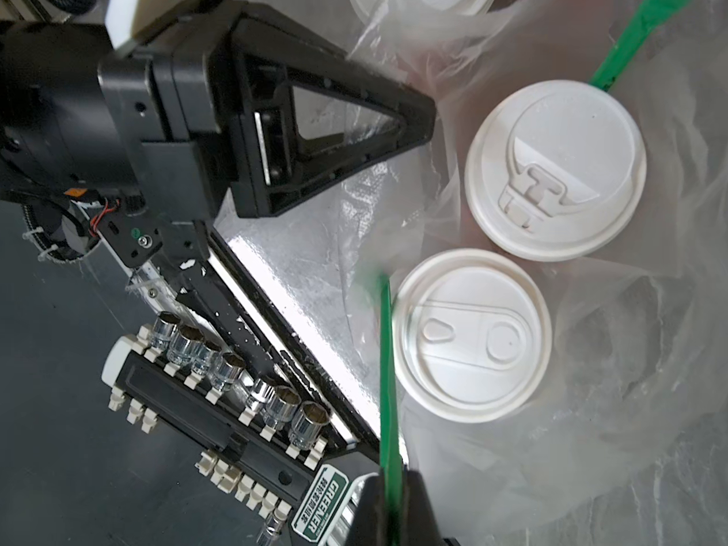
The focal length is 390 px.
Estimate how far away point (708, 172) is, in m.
0.356
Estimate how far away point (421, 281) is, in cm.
21.2
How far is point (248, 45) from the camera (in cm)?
12.6
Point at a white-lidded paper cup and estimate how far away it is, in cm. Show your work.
Location: (557, 159)
Opposite edges: (465, 171), (645, 171)
Apparent span = 645 - 465 = 180 px
Actual span ≈ 9.0 cm
Distance from the camera = focal length · actual span / apparent span = 390 · 9.0 / 180 = 19.5 cm
